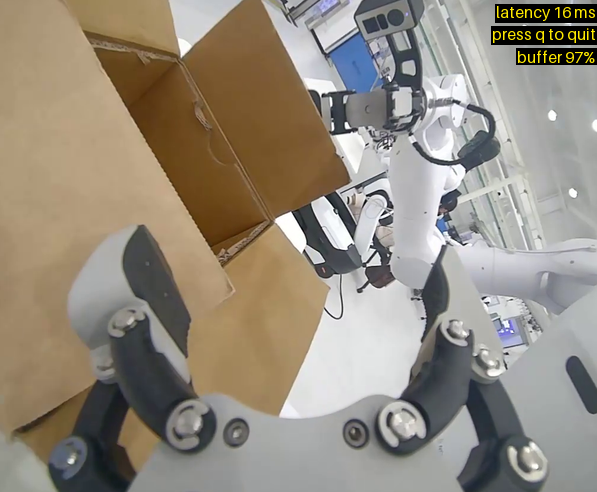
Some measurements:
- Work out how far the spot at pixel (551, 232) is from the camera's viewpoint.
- 5.88 m
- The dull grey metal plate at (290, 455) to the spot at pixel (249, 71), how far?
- 0.36 m
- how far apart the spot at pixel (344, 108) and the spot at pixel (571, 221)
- 7.93 m
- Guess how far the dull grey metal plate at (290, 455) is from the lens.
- 0.06 m
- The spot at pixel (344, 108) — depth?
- 0.33 m
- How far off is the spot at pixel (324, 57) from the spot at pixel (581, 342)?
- 6.64 m
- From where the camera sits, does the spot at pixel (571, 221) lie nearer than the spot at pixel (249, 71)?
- no
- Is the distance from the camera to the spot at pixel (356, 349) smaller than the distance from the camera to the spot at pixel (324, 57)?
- yes
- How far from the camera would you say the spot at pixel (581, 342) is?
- 0.31 m
